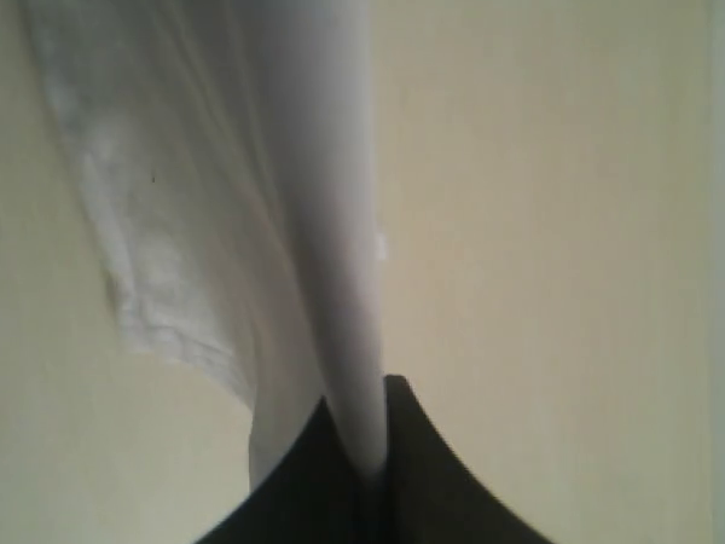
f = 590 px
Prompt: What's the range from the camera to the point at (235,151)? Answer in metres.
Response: Around 0.263 metres

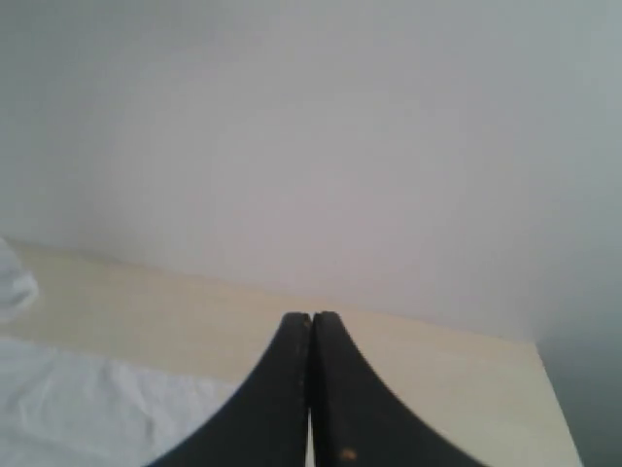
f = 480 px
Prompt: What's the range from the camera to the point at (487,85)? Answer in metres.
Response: Around 0.460 metres

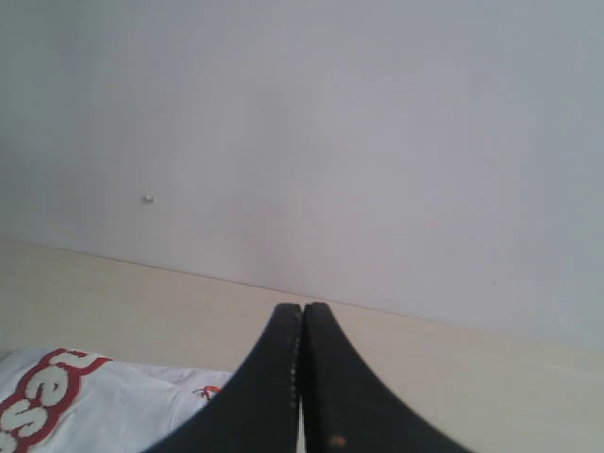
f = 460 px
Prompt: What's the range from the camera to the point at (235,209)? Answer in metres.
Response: Around 0.667 metres

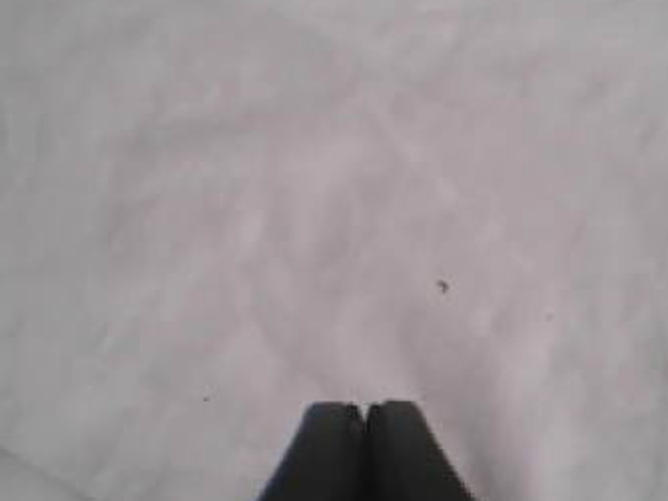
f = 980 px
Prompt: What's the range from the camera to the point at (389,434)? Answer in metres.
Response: Around 0.106 metres

